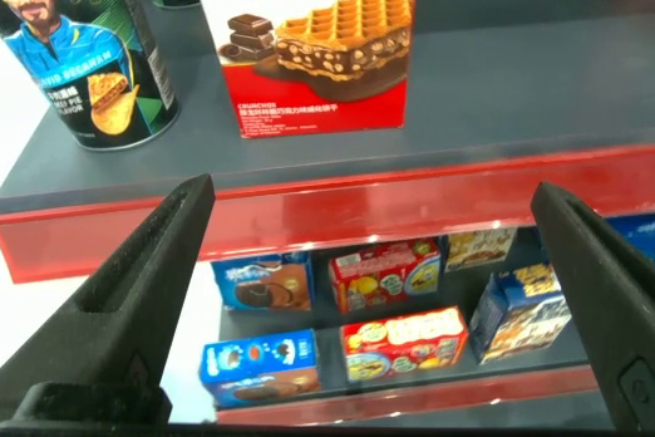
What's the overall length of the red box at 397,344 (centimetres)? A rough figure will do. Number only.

15

